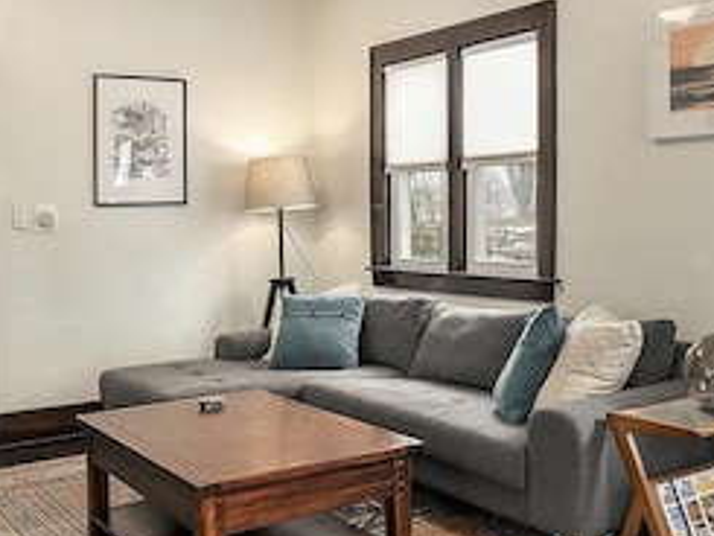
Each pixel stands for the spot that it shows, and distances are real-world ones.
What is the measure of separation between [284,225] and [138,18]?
145cm

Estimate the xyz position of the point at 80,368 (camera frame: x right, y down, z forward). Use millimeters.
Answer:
(-1466, 540, 5744)

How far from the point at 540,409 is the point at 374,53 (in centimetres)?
302

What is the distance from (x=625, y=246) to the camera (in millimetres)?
4049

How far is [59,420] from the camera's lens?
569 cm

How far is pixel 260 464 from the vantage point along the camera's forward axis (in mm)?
3083

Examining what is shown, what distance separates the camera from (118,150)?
19.0ft

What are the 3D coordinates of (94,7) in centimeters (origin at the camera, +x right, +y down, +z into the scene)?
(-139, -142, 570)

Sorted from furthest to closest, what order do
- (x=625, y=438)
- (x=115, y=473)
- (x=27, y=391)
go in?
1. (x=27, y=391)
2. (x=115, y=473)
3. (x=625, y=438)

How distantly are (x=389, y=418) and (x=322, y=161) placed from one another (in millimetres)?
2589

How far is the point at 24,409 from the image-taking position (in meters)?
5.59

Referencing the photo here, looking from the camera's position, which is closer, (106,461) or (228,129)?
(106,461)

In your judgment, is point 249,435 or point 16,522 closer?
point 249,435

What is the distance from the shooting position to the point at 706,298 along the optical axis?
144 inches

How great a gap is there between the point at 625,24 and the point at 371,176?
208 centimetres

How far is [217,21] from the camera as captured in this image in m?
6.04

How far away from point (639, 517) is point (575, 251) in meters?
1.57

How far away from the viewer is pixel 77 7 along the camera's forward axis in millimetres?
5653

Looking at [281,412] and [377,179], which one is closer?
[281,412]

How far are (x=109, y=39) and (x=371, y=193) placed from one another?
1652 millimetres

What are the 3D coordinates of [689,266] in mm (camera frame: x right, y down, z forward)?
(1278, -4, 3742)

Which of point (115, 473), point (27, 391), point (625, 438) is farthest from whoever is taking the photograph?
point (27, 391)

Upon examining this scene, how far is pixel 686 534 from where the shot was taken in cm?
295
